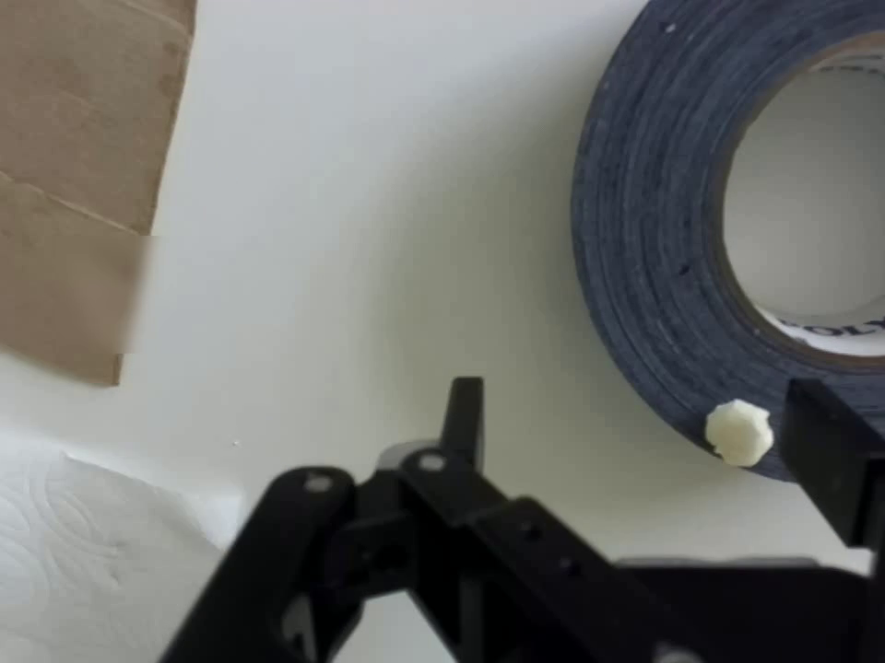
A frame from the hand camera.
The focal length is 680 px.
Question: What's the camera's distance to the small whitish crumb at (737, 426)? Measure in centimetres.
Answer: The small whitish crumb at (737, 426) appears at a camera distance of 17.6 centimetres.

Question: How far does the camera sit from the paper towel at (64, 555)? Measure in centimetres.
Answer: Along the camera's viewing axis, the paper towel at (64, 555) is 28.8 centimetres out.

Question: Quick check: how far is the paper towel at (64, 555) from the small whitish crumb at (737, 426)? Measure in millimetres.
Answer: Measured point to point, the paper towel at (64, 555) and the small whitish crumb at (737, 426) are 281 millimetres apart.

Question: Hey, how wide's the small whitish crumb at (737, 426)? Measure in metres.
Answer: The width across the small whitish crumb at (737, 426) works out to 0.017 metres.

